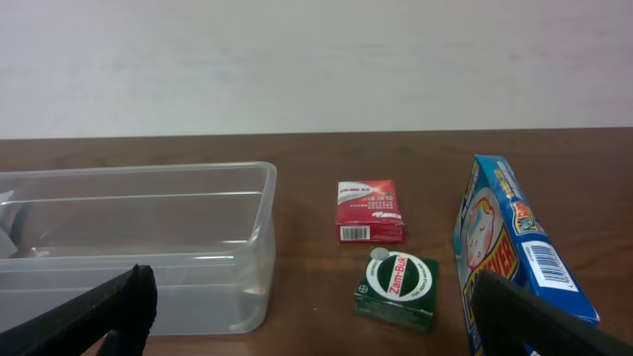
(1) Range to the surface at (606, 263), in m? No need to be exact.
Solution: Roughly 0.31 m
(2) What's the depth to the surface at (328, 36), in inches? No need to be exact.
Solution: Roughly 21 in
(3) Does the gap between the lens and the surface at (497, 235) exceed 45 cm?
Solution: No
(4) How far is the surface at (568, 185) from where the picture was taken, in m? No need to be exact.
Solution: Roughly 0.42 m
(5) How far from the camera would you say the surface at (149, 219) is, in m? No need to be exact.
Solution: Roughly 0.35 m
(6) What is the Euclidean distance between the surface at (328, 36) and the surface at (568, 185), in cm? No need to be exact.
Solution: Roughly 41 cm
